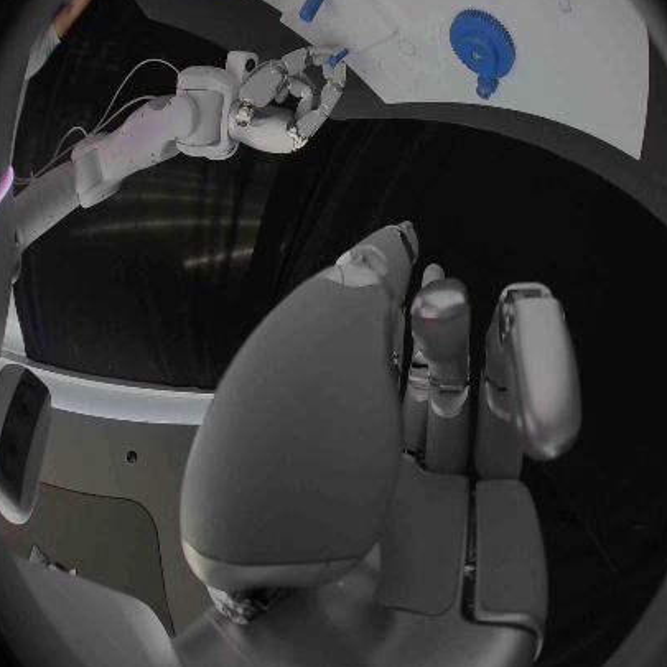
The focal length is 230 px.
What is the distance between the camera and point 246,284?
1041 millimetres

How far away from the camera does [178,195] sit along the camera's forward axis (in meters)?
0.714

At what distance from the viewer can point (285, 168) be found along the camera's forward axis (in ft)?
2.735

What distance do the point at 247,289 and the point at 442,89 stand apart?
1036mm

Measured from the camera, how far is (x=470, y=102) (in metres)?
0.177

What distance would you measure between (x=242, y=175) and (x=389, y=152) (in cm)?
58.8

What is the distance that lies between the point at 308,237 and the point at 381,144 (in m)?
0.424

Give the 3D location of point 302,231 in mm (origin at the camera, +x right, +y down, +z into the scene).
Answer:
(-140, -358, 926)

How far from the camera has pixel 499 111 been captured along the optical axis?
15.8cm

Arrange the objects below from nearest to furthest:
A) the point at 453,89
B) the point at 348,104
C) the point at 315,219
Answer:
the point at 453,89
the point at 348,104
the point at 315,219

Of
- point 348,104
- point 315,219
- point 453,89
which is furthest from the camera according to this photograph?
point 315,219

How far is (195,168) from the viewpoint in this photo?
2.266 ft

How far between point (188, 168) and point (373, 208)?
2.436 ft

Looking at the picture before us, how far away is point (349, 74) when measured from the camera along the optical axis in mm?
266

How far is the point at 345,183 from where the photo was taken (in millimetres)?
742

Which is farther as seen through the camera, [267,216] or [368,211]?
[267,216]

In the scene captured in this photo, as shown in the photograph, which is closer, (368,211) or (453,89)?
(453,89)

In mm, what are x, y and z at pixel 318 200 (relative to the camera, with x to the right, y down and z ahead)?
(-66, -440, 847)

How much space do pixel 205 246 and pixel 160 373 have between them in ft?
2.067

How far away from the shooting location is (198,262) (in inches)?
34.55

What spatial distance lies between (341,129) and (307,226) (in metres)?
0.359

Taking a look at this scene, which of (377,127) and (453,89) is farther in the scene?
(377,127)

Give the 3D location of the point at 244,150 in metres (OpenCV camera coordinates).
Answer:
(-0.371, -0.587, 0.738)
